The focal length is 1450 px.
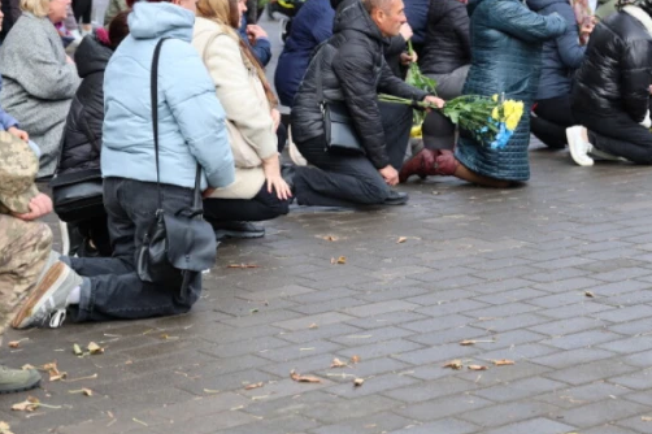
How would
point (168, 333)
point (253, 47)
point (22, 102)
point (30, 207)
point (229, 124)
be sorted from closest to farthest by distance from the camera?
point (30, 207)
point (168, 333)
point (229, 124)
point (22, 102)
point (253, 47)

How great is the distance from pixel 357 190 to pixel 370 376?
3738 millimetres

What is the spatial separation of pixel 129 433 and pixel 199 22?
3.21m

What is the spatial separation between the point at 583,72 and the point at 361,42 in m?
2.54

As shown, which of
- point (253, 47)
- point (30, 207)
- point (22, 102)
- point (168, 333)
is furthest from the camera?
point (253, 47)

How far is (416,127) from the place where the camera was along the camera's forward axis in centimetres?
1133

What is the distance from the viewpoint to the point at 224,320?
6.94 meters

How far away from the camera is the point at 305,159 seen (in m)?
10.1

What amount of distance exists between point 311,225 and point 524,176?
1.98 metres

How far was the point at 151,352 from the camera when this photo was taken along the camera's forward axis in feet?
21.0

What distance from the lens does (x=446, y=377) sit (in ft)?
19.7

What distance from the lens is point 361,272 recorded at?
7908 millimetres

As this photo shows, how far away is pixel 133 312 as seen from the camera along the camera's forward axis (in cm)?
692

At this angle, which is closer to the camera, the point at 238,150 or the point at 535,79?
the point at 238,150

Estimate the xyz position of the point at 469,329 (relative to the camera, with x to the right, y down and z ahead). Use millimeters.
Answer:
(660, 517, 6734)

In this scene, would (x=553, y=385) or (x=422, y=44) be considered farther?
(x=422, y=44)

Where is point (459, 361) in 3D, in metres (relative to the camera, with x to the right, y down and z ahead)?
(0.56, 0.61, 6.19)

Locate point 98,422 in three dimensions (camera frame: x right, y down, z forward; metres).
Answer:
(-0.85, 0.77, 5.44)

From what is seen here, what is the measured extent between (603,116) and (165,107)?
5.45m

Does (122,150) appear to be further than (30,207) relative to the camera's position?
Yes

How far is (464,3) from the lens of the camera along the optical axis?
1207 centimetres

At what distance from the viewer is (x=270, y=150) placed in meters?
7.98

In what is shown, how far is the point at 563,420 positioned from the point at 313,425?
3.05 feet
